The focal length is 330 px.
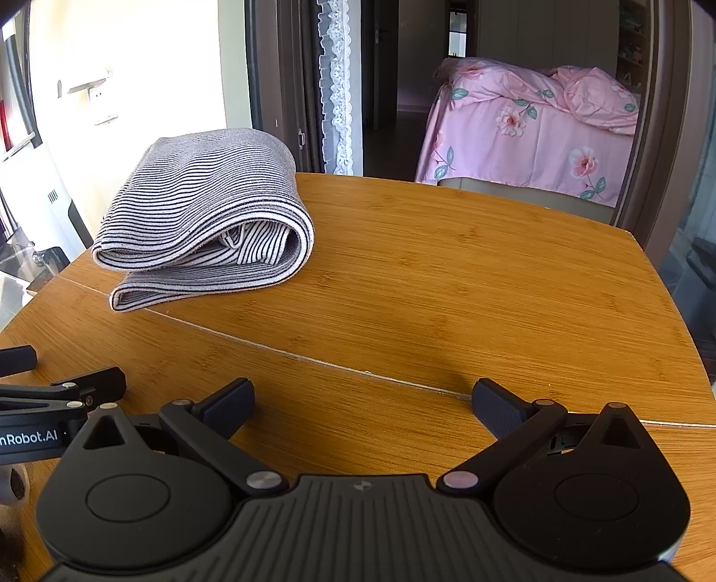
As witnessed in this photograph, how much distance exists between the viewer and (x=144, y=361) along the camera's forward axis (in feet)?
0.54

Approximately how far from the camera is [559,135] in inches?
34.70

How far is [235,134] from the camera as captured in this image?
0.27 metres

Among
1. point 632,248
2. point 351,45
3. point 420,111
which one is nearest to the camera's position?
point 632,248

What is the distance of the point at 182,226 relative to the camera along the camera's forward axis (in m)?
0.19

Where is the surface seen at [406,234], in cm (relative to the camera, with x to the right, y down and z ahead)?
(3.6, -5.7, 27.3)

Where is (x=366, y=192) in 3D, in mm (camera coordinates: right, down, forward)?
(4, -117, 340)

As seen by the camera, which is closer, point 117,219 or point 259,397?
point 259,397

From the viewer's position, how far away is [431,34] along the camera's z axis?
2930 millimetres

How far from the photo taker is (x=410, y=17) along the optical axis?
107.04 inches

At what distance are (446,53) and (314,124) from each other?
382.7 cm

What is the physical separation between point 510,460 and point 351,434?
0.291 feet

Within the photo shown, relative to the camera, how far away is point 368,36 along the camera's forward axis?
2191 millimetres

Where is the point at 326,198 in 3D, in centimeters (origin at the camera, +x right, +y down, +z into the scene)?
(-3.7, -10.8, 33.0)

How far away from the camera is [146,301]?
0.659 ft

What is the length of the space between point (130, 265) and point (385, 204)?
0.767 feet

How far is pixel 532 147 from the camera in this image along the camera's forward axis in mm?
941

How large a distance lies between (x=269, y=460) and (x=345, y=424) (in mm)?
38

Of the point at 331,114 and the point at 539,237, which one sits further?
the point at 331,114

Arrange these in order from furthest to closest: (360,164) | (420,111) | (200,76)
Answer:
(420,111), (360,164), (200,76)

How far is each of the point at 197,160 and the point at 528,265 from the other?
27.9 centimetres

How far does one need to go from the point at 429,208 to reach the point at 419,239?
65 millimetres
